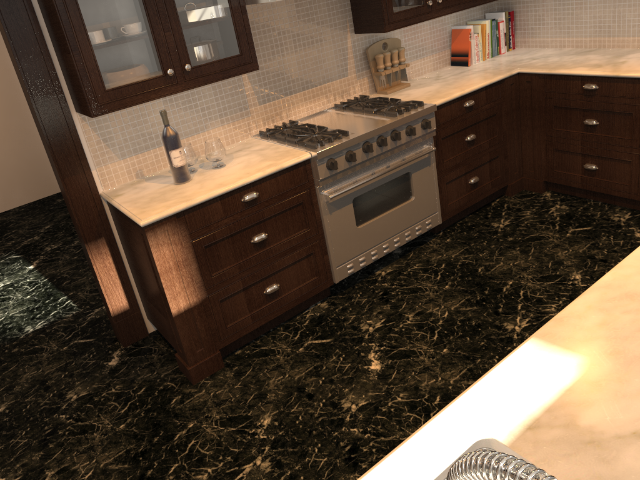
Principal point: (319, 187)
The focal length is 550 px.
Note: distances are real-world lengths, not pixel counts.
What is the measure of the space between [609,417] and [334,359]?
179 cm

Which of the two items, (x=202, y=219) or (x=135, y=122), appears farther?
(x=135, y=122)

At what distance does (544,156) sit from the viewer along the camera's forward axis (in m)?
3.90

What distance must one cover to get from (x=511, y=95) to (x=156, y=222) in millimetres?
2600

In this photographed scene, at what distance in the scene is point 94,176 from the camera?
9.39 feet

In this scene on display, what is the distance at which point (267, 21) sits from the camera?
327 cm

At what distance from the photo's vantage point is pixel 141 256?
2720mm

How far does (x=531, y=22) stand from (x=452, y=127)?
1.41m

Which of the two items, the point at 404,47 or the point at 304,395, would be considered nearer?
the point at 304,395

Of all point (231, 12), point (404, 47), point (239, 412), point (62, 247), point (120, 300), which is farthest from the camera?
point (62, 247)

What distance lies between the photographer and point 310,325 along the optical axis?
9.91ft

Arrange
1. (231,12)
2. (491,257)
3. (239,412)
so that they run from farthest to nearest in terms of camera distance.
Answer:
(491,257), (231,12), (239,412)

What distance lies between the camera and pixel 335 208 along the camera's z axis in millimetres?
3061

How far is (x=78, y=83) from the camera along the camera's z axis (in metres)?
2.49

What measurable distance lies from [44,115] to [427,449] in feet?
7.78

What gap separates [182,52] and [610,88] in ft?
8.30

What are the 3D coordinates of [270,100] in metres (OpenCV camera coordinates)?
(-0.31, -0.54, 3.39)

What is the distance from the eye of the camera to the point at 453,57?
422cm

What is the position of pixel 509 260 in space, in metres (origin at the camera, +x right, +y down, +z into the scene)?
(1.12, 0.43, 3.27)

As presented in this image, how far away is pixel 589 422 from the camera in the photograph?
1.05 metres

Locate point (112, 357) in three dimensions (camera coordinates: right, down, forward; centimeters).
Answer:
(-116, 94, 308)

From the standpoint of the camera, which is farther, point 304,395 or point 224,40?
point 224,40

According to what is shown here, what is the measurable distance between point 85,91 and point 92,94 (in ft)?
0.10
